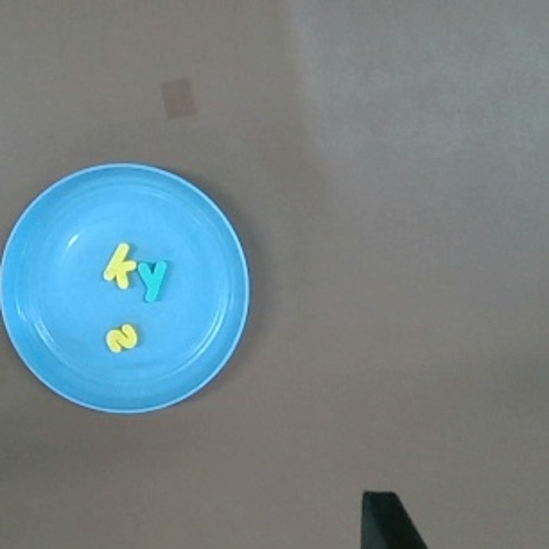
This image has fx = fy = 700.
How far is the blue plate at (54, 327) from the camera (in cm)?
55.9
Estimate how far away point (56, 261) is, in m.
0.563
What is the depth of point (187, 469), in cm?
58.0
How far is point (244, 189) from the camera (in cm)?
56.3
